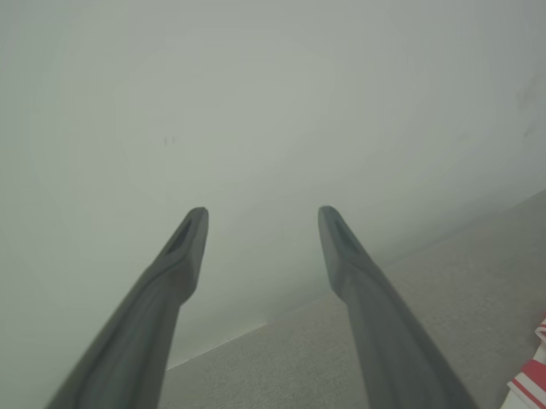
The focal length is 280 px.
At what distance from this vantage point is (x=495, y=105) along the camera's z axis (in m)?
0.529

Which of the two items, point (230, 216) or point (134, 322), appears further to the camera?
point (230, 216)

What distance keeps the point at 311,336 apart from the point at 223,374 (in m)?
0.117

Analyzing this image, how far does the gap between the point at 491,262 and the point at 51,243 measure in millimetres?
663

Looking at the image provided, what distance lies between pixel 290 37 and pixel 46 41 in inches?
12.87

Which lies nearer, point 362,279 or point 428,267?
point 362,279

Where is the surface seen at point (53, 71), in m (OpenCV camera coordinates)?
(-0.290, -0.176, 0.348)

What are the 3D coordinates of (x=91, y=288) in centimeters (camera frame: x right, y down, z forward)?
(-31.3, 14.5, 47.6)

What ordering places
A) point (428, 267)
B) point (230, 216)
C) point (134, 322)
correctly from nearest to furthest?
point (134, 322) → point (428, 267) → point (230, 216)

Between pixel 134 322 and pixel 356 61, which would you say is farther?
pixel 356 61

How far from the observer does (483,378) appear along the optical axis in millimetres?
254

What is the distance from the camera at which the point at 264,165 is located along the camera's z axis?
464 millimetres

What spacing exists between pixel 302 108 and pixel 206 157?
0.569ft

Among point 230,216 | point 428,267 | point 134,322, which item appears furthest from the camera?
point 230,216

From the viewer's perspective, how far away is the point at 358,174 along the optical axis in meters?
0.513

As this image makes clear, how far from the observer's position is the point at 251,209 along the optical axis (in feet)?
1.603

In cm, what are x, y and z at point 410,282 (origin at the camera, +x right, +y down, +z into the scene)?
(19.6, 11.1, 39.4)

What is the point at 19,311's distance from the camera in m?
0.460

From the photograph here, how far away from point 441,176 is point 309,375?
1.542ft

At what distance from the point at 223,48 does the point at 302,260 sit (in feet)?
1.307

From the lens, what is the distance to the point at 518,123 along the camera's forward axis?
55.9 centimetres

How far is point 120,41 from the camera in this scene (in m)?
0.353

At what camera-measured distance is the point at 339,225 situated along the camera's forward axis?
92 mm
